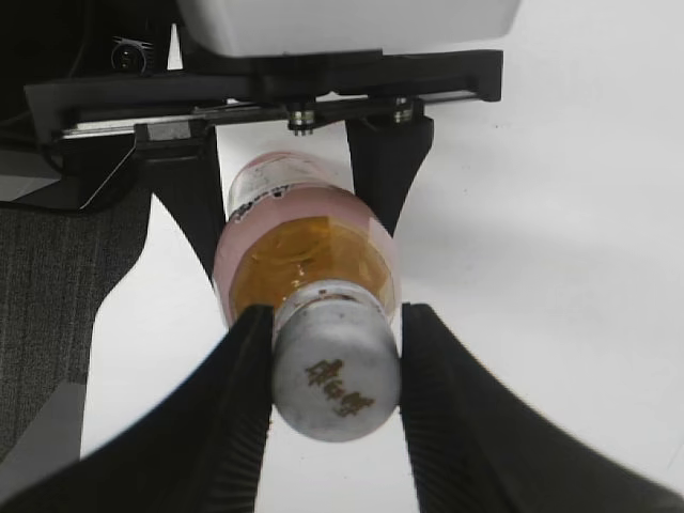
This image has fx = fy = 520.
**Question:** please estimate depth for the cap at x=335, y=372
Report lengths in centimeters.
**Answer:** About 11.2 centimeters from the camera.

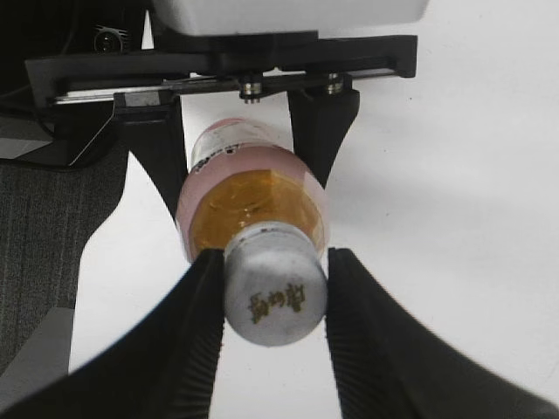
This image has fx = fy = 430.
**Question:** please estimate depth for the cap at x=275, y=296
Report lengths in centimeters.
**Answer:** About 11.4 centimeters from the camera.

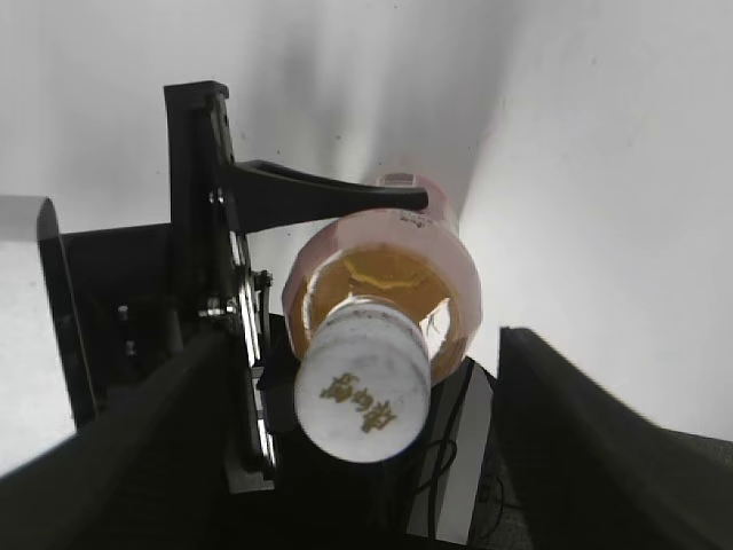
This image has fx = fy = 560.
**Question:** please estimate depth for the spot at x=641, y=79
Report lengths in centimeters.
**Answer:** About 29.7 centimeters from the camera.

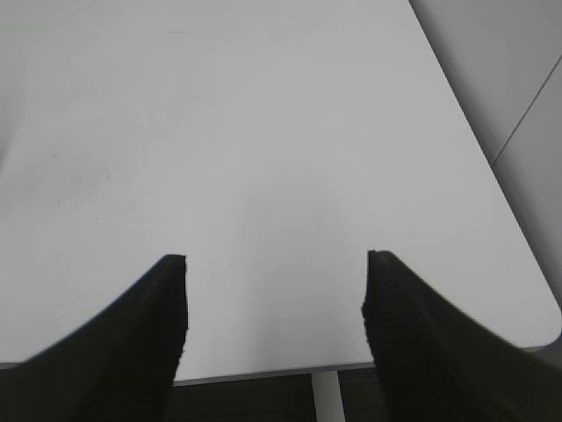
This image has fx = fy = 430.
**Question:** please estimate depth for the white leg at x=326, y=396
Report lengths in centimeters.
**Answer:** About 92.2 centimeters from the camera.

